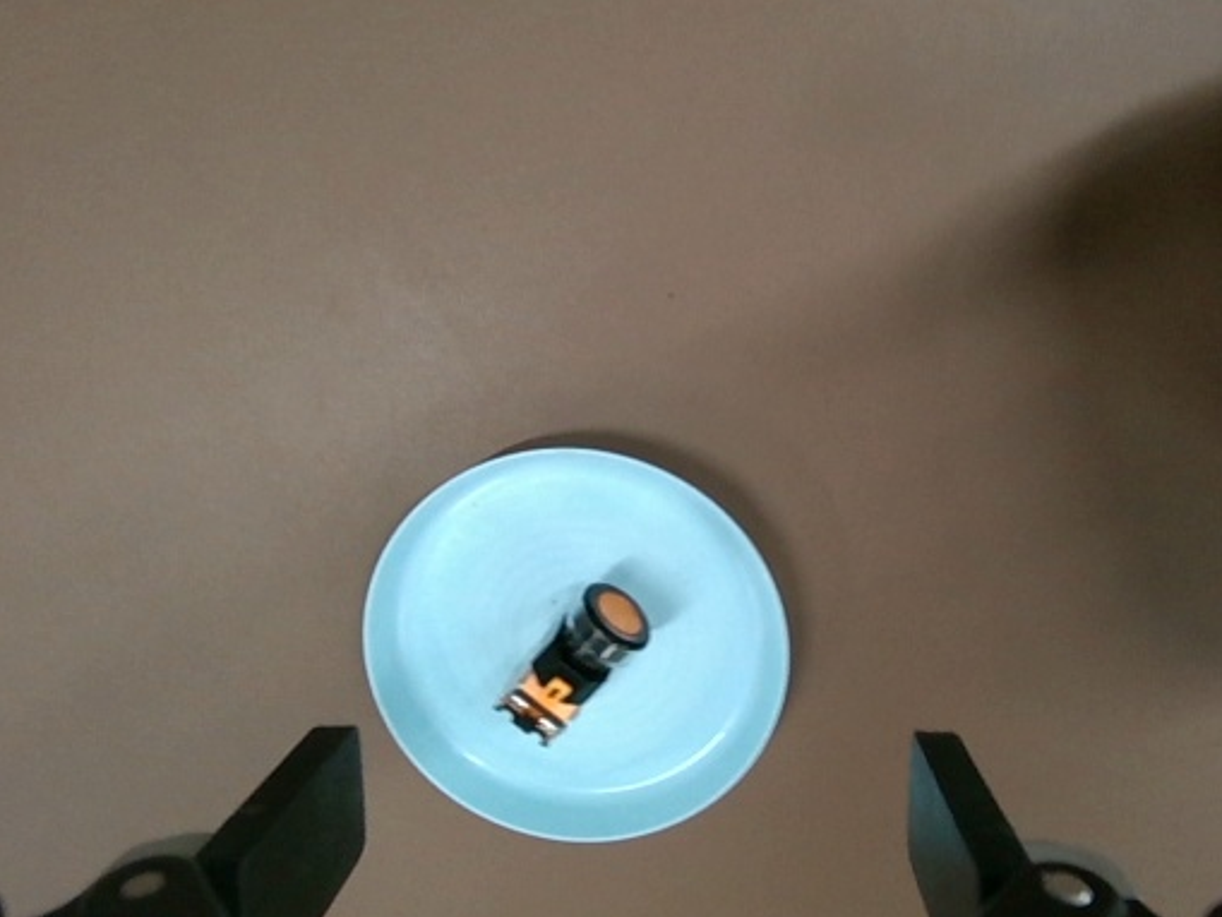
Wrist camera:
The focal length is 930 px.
### How much is the width of the blue plate?
a) 61.6 cm
b) 33.8 cm
c) 18.5 cm
d) 10.1 cm
c

